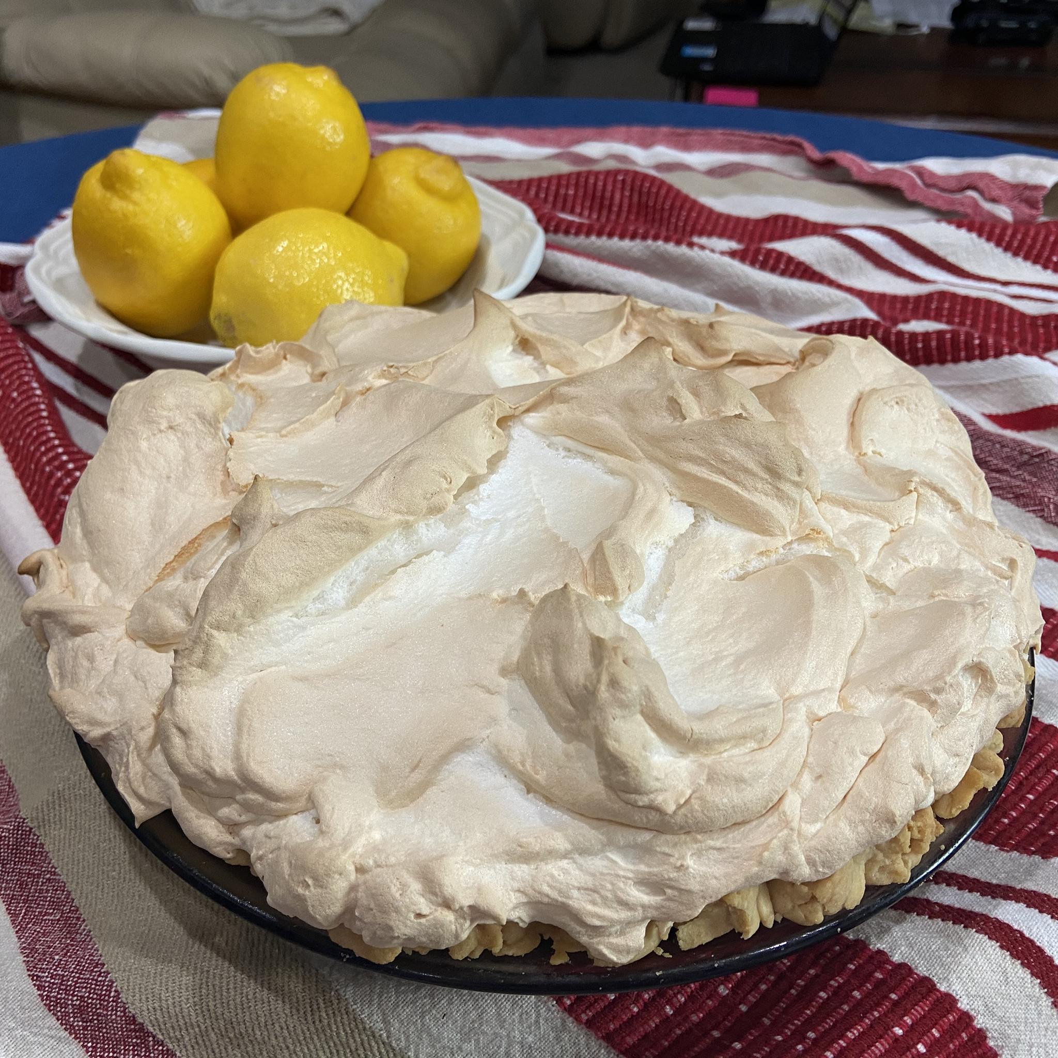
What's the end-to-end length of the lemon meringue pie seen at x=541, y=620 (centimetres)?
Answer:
around 28.2 centimetres
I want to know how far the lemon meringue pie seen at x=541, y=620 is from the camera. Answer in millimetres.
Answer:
422 millimetres, roughly.
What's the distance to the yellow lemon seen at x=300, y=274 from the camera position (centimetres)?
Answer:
Around 57.2 centimetres.
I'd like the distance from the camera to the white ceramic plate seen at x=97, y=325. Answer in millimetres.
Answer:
603 millimetres.
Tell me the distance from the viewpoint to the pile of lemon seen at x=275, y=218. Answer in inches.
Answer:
23.0 inches, roughly.
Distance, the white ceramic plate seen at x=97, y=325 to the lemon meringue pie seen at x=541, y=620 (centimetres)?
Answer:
Somewhere around 26.9 centimetres.
